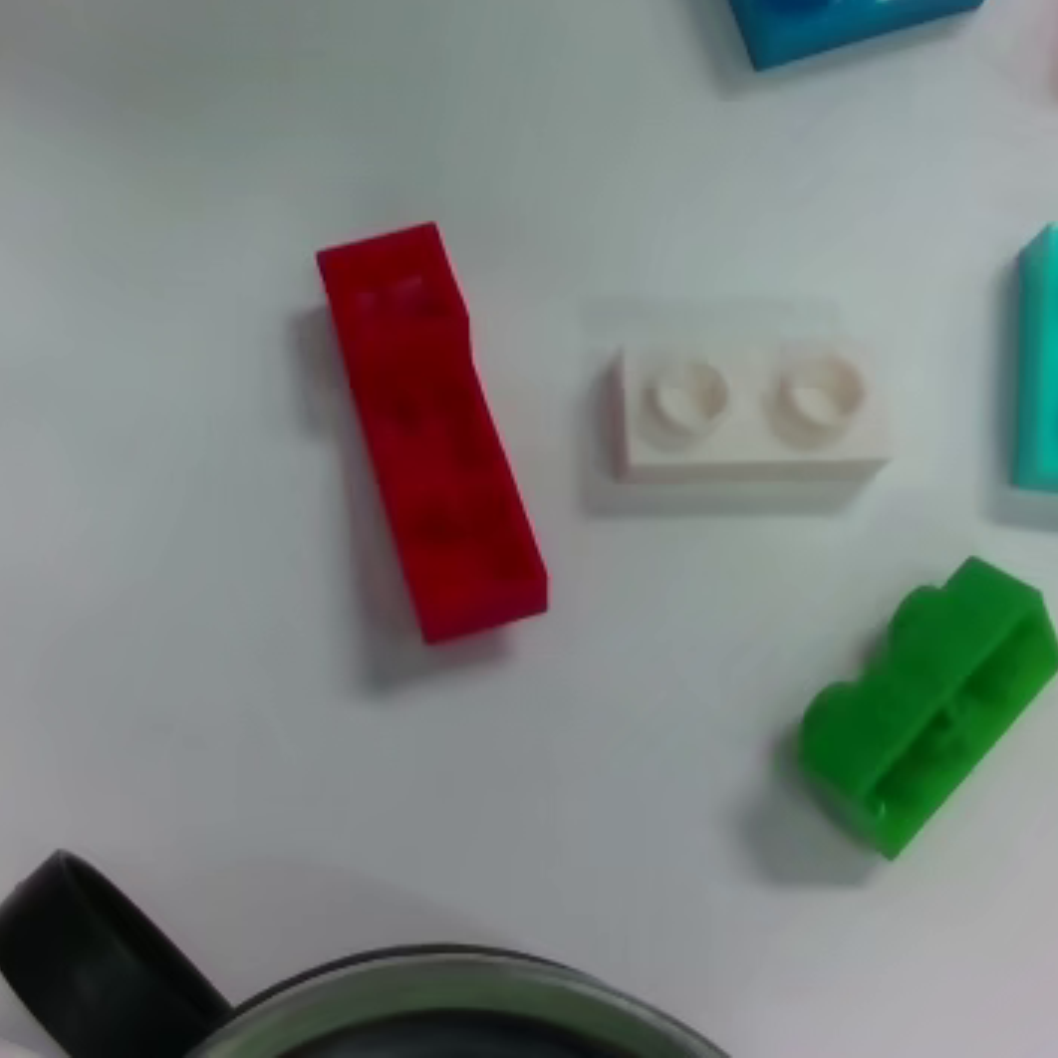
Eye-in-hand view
Please report the distance between the lens and the white two-stud block @ column 733, row 407.
21.5 centimeters
Grasp planning: width of the white two-stud block @ column 733, row 407?
1.7 centimeters
How long do you think the green block @ column 892, row 736 is?
3.2 centimeters
How long is it, the white two-stud block @ column 733, row 407?
3.1 centimeters
